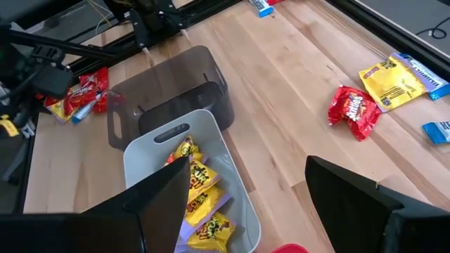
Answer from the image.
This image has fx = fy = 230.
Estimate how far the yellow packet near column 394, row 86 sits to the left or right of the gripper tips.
236 mm to the right
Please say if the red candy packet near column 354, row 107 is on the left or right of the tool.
right
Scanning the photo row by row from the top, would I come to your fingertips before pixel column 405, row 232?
yes
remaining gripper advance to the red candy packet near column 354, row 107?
227 mm
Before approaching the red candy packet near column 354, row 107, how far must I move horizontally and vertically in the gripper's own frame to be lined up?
173 mm to the right; 36 mm down
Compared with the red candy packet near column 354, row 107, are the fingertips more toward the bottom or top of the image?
bottom
